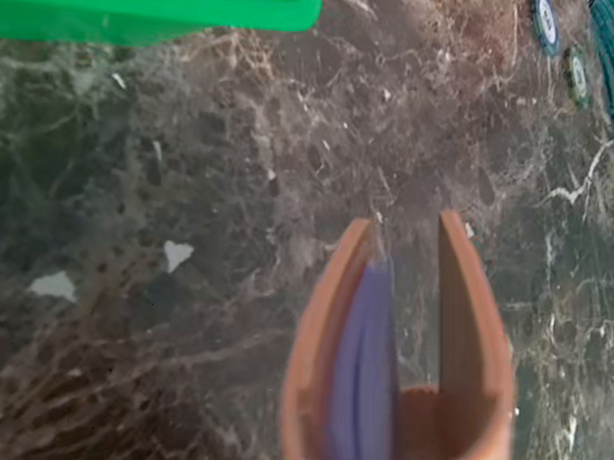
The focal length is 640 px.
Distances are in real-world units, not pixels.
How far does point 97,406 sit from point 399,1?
7.18 inches

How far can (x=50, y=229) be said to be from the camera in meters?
0.128

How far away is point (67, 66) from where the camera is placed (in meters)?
0.137

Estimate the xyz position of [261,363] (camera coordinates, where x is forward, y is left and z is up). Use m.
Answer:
(0.160, 0.010, -0.031)

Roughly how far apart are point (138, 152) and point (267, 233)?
3.9 cm

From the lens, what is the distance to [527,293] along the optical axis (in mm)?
299

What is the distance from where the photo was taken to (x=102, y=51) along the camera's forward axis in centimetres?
14.4

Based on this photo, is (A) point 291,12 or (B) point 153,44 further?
(B) point 153,44

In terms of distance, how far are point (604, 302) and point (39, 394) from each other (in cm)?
37.7

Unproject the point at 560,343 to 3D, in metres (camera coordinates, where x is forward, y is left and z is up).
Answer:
(0.323, -0.137, -0.057)

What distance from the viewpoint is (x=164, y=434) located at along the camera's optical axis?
0.136 meters

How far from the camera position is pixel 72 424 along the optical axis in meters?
0.123

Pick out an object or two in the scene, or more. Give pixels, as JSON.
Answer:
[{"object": "light blue card", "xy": [363, 378]}]

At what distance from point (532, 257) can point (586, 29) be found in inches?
9.99

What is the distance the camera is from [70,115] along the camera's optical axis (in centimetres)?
13.6

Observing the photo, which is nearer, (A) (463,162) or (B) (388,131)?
(B) (388,131)

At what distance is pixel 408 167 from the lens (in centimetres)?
23.1
